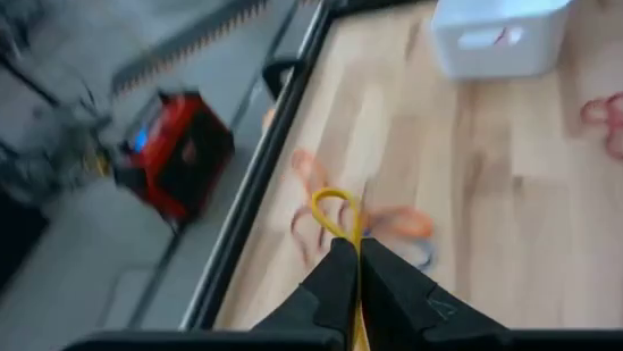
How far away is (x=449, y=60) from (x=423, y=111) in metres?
0.063

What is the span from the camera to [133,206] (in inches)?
79.43

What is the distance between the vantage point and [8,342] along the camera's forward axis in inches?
70.61

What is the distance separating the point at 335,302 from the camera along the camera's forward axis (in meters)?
0.066

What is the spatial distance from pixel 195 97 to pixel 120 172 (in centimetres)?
46.0

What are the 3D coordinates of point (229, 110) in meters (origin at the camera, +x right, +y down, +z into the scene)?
(-0.473, -0.374, 2.173)

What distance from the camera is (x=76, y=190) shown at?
236.5cm

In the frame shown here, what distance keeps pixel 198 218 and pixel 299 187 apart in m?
1.424

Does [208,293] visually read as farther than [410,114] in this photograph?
No

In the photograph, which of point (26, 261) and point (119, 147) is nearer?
point (119, 147)

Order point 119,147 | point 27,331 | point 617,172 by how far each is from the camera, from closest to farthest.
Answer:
point 617,172
point 119,147
point 27,331

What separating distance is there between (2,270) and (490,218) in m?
2.588

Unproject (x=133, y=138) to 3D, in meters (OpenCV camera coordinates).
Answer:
(-0.760, -0.159, 1.600)

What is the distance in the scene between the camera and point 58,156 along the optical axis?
2738mm

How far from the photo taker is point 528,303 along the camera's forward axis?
0.889ft

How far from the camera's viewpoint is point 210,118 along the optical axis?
1766 mm

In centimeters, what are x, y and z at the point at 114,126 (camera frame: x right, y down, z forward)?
(-140.0, -34.4, 266.2)

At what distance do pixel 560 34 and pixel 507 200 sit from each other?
0.178 metres

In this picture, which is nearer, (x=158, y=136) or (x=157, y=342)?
(x=157, y=342)

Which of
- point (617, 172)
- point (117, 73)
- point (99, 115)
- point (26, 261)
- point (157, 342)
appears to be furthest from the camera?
point (117, 73)

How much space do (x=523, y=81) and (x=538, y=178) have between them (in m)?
0.130

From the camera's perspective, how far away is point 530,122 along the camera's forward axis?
363mm

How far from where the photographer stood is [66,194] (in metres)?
2.389
